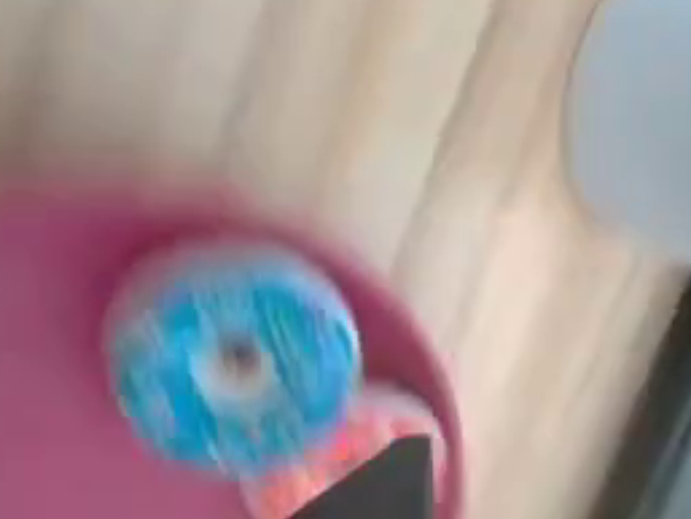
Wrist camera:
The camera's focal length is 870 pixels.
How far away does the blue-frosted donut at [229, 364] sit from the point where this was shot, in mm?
176 mm
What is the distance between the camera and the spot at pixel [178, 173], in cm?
18.6 cm
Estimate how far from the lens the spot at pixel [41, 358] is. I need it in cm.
18.1 cm
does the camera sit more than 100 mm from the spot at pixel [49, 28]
yes
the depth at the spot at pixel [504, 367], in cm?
25.9 cm
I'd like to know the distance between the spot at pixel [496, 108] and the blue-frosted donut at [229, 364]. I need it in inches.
3.8 in
